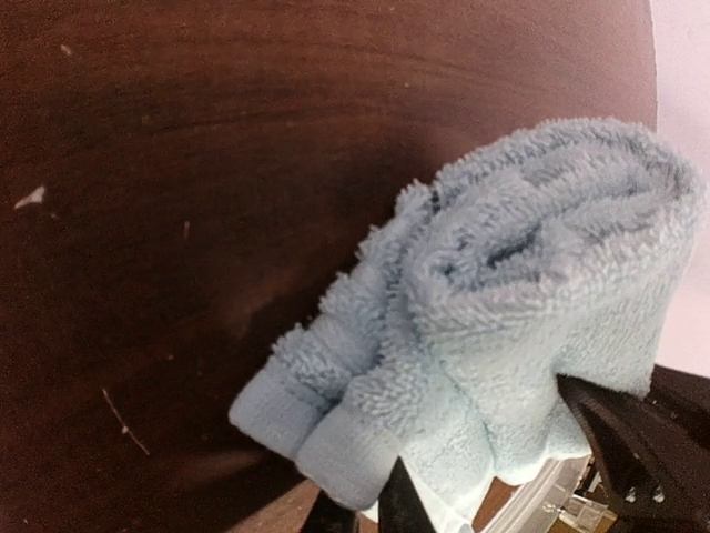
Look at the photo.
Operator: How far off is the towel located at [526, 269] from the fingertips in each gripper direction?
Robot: Along the gripper's own axes, the towel is offset from the fingertips by 29 mm right, 62 mm up and 4 mm back.
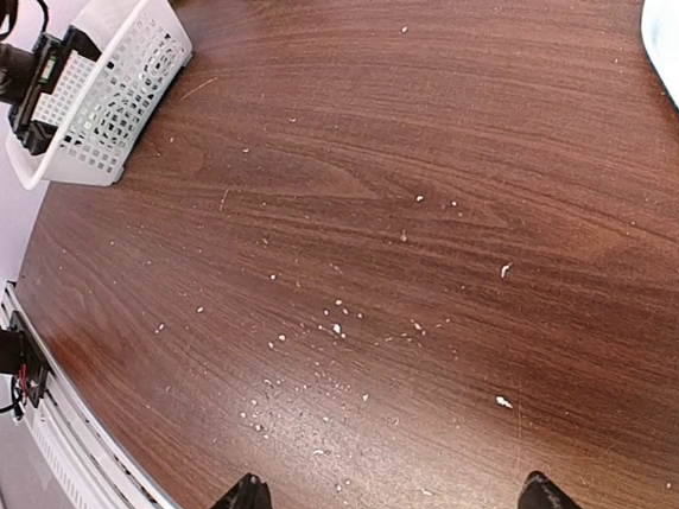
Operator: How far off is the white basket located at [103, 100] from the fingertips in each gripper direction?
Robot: Along the gripper's own axes, the white basket is offset from the fingertips by 282 mm left, 131 mm up and 286 mm forward.
